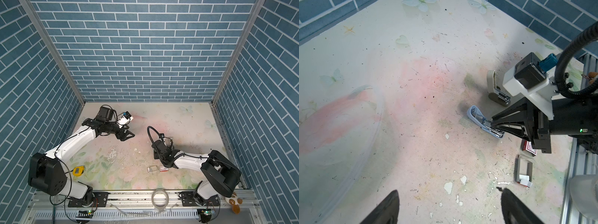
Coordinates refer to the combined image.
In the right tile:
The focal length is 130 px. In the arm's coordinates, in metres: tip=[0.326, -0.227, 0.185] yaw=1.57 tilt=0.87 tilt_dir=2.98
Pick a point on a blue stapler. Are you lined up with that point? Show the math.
Blue stapler: pixel (477, 116)
Going straight down, the gripper lands at: (432, 184)
Error right in the image: about 0.096 m
Error up in the image: about 0.133 m
Image right, in the arm's axes = (cos(yaw), sin(yaw)) = (cos(1.57), sin(1.57)) = (0.001, 1.000)
Image up, in the arm's axes = (-sin(yaw), cos(yaw)) = (-1.000, 0.001)
Move = error right * image right + error up * image up = 0.096 * (0.001, 1.000) + 0.133 * (-1.000, 0.001) = (-0.133, 0.096) m
New position = tip + move = (0.326, -0.227) + (-0.133, 0.096) = (0.193, -0.131) m
Distance to move = sqrt((-0.133)^2 + 0.096^2) = 0.164 m
Lined up (within 0.02 m)? 0.164 >= 0.02, so no
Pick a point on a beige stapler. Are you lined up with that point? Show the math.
Beige stapler: pixel (494, 85)
Going straight down, the gripper lands at: (432, 184)
Error right in the image: about 0.142 m
Error up in the image: about 0.208 m
Image right, in the arm's axes = (cos(yaw), sin(yaw)) = (cos(1.57), sin(1.57)) = (0.001, 1.000)
Image up, in the arm's axes = (-sin(yaw), cos(yaw)) = (-1.000, 0.001)
Move = error right * image right + error up * image up = 0.142 * (0.001, 1.000) + 0.208 * (-1.000, 0.001) = (-0.208, 0.142) m
New position = tip + move = (0.326, -0.227) + (-0.208, 0.142) = (0.118, -0.085) m
Distance to move = sqrt((-0.208)^2 + 0.142^2) = 0.252 m
Lined up (within 0.02 m)? 0.252 >= 0.02, so no
